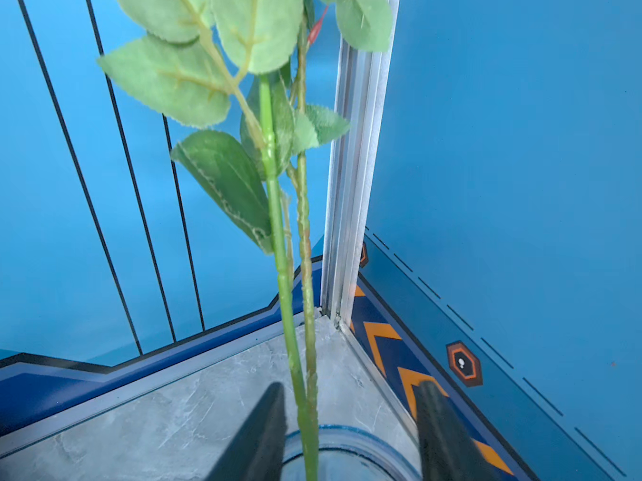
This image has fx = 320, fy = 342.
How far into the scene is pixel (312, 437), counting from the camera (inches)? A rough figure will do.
6 inches

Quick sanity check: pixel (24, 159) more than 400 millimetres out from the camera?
No

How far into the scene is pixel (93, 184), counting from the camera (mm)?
307 millimetres

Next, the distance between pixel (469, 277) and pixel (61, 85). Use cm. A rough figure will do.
38 centimetres

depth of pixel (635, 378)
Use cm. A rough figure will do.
20 centimetres

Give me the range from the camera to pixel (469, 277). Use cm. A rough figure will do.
30 centimetres

